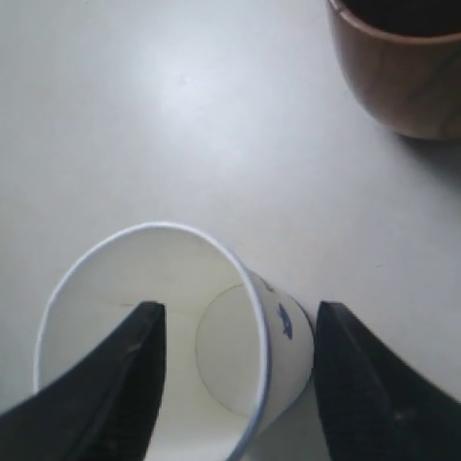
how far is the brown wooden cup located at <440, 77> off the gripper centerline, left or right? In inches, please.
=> It comes to 2.2 inches to the right.
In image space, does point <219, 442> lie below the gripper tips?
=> Yes.
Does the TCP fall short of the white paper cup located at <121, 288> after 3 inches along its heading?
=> no
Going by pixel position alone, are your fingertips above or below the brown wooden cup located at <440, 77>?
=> The fingertips appear below the brown wooden cup located at <440, 77> in the picture.
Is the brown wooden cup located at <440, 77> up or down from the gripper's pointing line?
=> Go up.
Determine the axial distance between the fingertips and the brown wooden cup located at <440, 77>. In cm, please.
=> 3.9 centimeters or so.
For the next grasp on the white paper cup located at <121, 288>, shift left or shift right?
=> Left, I think.
